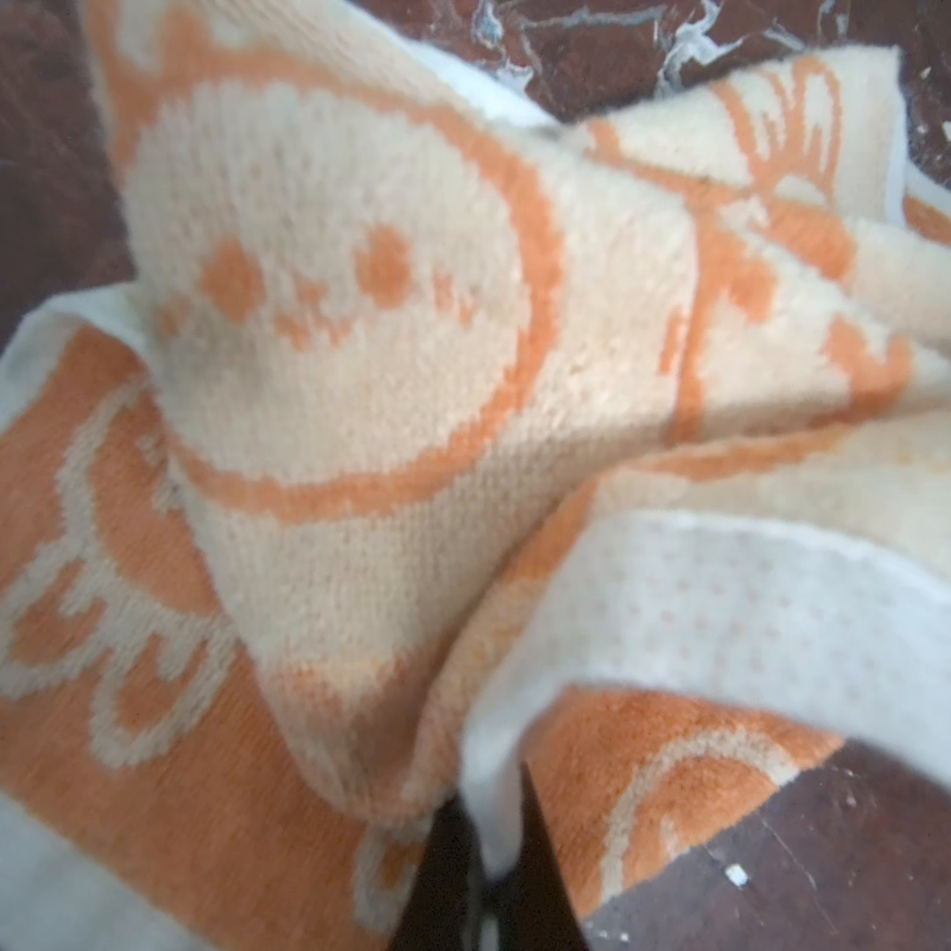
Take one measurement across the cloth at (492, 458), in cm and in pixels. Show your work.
Actual span ≈ 12.8 cm
Edges: (492, 82), (492, 868)
Span in pixels = 868 − 82 = 786 px
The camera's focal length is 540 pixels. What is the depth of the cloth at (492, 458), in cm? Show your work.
Depth = focal length × actual span ÷ span in pixels = 540 × 12.8 ÷ 786 = 8.8 cm
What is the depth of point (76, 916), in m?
0.09
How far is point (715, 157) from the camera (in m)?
0.10
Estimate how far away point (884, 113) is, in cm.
11.2
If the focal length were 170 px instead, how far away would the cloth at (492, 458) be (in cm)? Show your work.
Depth = focal length × actual span ÷ span in pixels = 170 × 12.8 ÷ 786 = 2.8 cm
